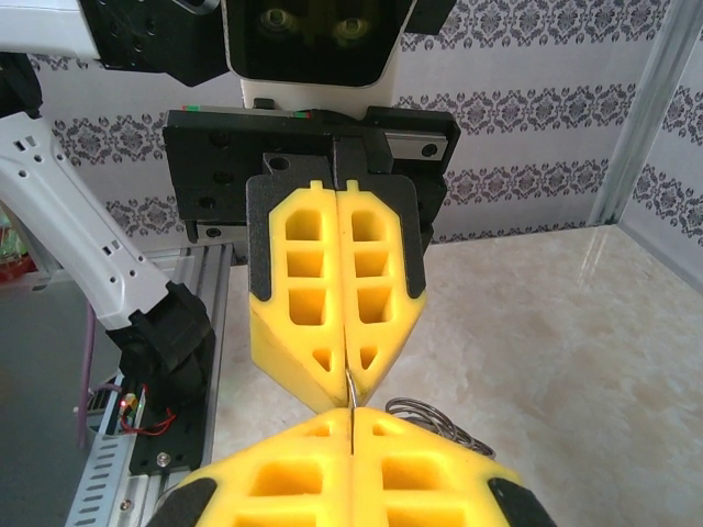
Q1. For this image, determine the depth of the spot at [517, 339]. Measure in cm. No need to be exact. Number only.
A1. 58

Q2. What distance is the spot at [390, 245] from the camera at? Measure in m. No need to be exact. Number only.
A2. 0.13

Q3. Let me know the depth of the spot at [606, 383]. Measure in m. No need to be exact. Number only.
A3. 0.52

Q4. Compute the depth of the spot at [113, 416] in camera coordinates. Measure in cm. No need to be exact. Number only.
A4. 49

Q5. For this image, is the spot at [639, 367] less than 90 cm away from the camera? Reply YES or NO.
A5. YES

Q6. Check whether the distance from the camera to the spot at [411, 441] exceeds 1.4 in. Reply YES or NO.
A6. YES

